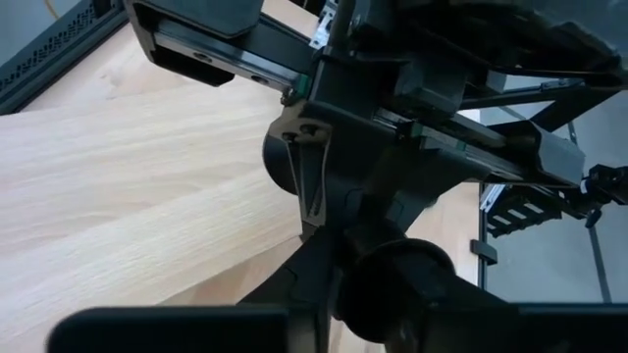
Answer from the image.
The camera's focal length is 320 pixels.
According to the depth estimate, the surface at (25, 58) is 42cm from the camera.
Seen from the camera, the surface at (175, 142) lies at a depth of 30cm.
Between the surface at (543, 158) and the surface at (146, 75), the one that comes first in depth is the surface at (543, 158).
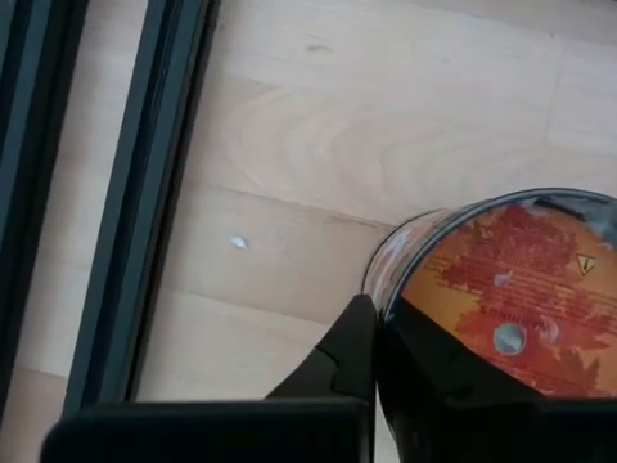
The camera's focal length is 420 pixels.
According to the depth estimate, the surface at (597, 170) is 15cm from the camera.
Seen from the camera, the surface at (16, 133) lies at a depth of 15cm.
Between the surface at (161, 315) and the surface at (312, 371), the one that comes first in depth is the surface at (312, 371).
